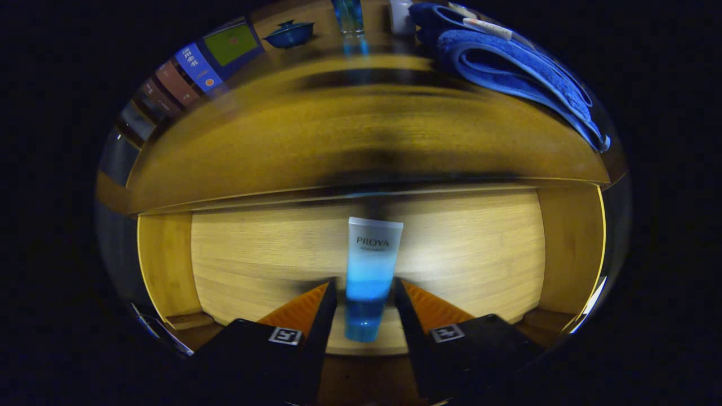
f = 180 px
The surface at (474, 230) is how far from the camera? 15.1 centimetres
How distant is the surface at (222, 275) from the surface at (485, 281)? 29.4 centimetres
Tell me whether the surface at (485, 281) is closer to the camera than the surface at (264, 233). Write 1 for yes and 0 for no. 1
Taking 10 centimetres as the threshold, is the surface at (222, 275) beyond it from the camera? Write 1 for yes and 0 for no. 1
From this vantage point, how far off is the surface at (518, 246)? 14.2 centimetres
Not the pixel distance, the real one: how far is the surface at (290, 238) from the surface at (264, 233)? 3.3 centimetres
